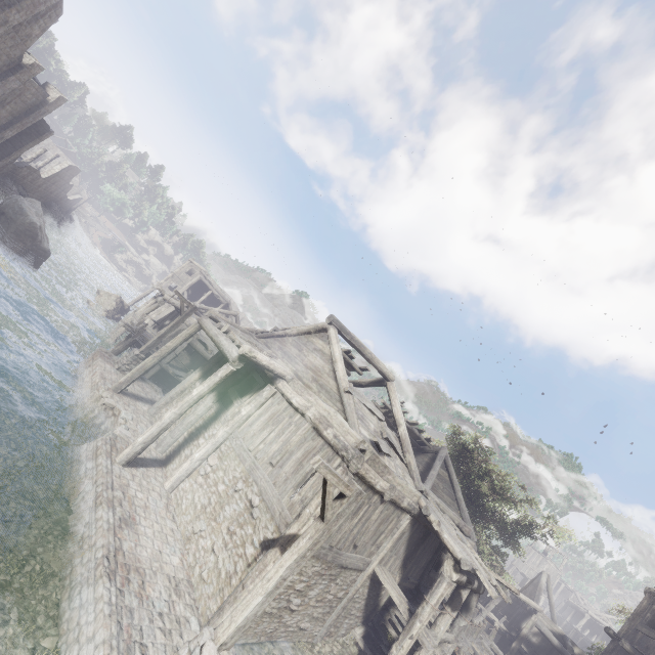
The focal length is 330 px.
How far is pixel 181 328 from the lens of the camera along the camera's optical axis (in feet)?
80.1

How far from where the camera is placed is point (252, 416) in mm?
12336

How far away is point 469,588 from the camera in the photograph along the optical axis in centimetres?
1207

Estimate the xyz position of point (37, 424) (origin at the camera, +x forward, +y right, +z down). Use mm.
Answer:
(10695, -9475, 3158)

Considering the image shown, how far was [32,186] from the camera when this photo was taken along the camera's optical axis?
40.1 m

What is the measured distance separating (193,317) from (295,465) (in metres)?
19.3

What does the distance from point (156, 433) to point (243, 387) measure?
12.7 feet

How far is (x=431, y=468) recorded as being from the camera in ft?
65.2

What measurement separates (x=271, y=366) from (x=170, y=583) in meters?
6.69

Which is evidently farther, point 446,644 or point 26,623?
point 446,644

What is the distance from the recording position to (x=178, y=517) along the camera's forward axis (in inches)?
420

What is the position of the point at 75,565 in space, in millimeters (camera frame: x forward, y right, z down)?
(7344, -5657, 5336)

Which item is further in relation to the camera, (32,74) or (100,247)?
(100,247)

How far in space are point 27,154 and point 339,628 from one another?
245ft

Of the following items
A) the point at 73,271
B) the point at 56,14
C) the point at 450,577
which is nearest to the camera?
the point at 450,577

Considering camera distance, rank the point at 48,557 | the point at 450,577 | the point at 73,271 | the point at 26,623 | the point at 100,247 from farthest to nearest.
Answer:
the point at 100,247 → the point at 73,271 → the point at 450,577 → the point at 48,557 → the point at 26,623

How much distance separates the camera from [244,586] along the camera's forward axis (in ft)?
26.7

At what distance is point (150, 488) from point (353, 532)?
674cm

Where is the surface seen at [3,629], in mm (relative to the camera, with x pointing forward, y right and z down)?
(5715, -5652, 5277)

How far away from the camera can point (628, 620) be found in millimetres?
14461

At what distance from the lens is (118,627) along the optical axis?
633 centimetres

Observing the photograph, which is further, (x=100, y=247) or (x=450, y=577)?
(x=100, y=247)

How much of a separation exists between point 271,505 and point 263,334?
8062mm
